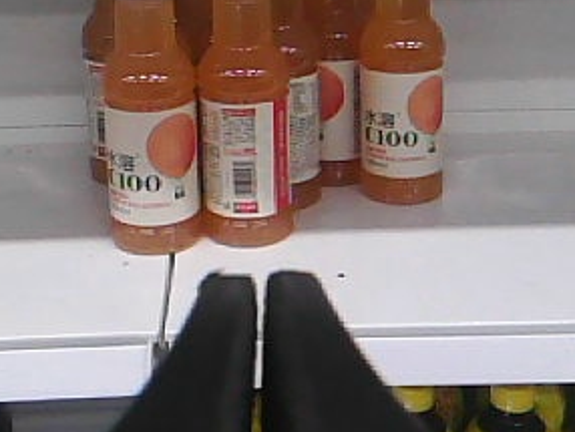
Seen from the camera, of the spot at column 173, row 240 and the spot at column 537, row 59 the further one is the spot at column 537, row 59.
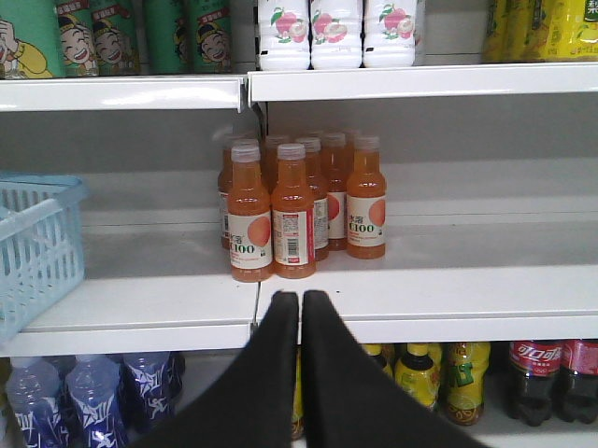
Seen from the camera, of the spot at column 173, row 49 and the spot at column 363, row 306 the further one is the spot at column 173, row 49.
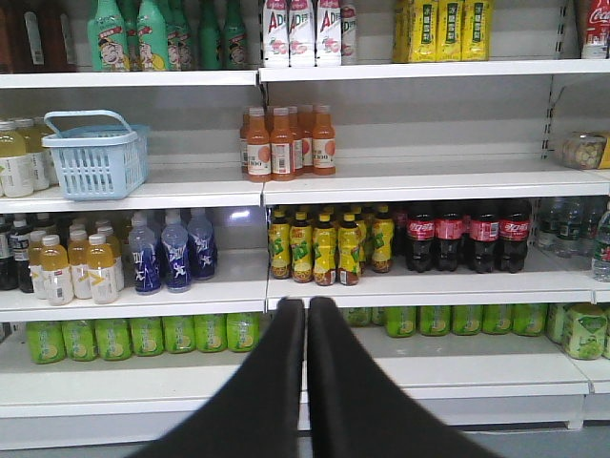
Seen from the camera, of the spot at column 173, row 171 and the spot at column 383, row 300 the further one is the spot at column 173, row 171.
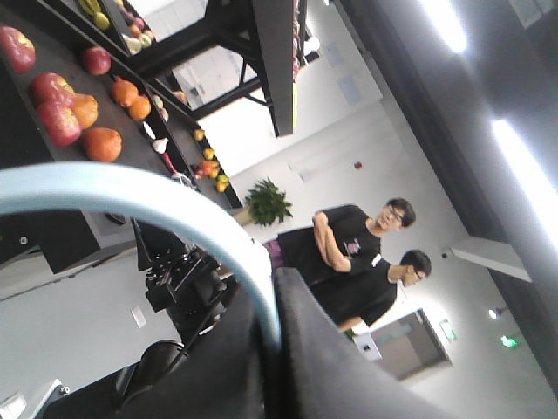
Seen from the camera, of the spot at column 71, row 94 and the spot at column 130, row 161 the further one is the spot at column 130, row 161.
